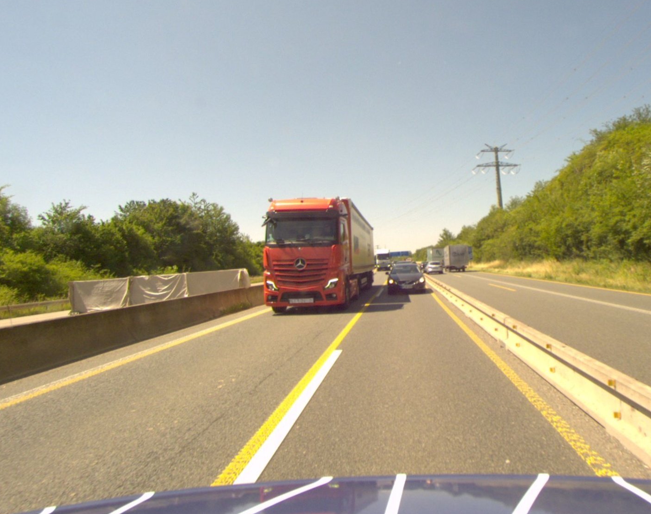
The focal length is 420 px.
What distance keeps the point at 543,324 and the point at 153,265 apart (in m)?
55.1

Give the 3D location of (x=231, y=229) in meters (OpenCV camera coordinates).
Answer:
(-15.38, -4.64, 77.15)

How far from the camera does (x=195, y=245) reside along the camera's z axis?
64202 mm

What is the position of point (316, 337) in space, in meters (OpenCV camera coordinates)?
(-0.12, 1.84, 9.75)

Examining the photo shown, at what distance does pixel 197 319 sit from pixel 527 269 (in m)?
30.9

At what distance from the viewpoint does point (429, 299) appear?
17.2 m

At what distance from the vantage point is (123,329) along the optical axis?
32.9ft

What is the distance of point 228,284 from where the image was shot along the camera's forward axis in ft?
88.0

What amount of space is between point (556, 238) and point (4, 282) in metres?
41.3

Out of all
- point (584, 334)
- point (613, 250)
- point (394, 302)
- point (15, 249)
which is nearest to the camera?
point (584, 334)

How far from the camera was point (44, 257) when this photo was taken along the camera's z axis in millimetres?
42936

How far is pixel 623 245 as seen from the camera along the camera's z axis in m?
21.8

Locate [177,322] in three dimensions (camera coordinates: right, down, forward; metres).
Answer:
(-3.77, 1.75, 12.11)

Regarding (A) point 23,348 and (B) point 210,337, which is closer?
(A) point 23,348

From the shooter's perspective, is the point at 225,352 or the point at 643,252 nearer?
the point at 225,352

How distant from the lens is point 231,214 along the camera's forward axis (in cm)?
8050

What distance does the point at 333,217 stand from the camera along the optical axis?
13.4m

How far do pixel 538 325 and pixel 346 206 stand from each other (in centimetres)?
818

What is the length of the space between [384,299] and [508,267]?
30.4 metres

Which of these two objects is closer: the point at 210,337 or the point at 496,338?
the point at 496,338

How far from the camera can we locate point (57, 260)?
43042 mm

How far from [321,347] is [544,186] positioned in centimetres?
5403

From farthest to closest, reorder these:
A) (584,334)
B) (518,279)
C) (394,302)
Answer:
(518,279)
(394,302)
(584,334)
